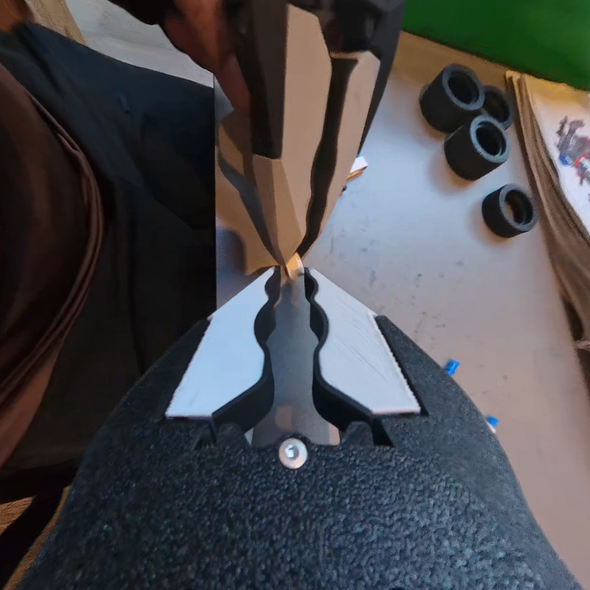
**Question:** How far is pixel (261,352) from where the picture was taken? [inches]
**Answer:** around 3.2 in

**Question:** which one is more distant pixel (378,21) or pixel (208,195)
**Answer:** pixel (208,195)

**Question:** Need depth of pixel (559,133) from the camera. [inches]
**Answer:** around 9.1 in

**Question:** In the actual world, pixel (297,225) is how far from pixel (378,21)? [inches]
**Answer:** around 3.4 in

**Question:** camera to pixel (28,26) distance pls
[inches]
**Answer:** around 9.2 in

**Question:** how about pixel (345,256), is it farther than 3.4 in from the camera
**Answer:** yes

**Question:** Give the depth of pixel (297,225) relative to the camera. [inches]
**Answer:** around 4.9 in

